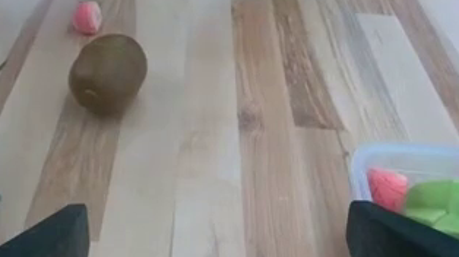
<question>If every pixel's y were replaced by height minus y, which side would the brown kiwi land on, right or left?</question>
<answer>left</answer>
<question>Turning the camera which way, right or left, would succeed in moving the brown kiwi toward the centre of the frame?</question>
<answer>left</answer>
